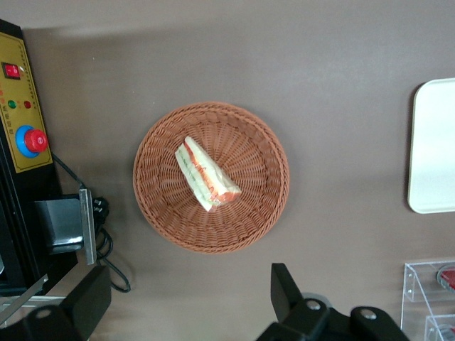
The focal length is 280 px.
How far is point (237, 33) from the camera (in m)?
0.509
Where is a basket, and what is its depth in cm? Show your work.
Location: (237, 140)
Edges: (134, 177), (288, 177)
Size in pixels = 288 - 134 = 154 px
Physical size ~ 29.0 cm
Depth = focal length * physical size / size in pixels = 280 * 29.0 / 154 = 52.7 cm
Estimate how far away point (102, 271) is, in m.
0.136
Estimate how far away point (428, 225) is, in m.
0.581
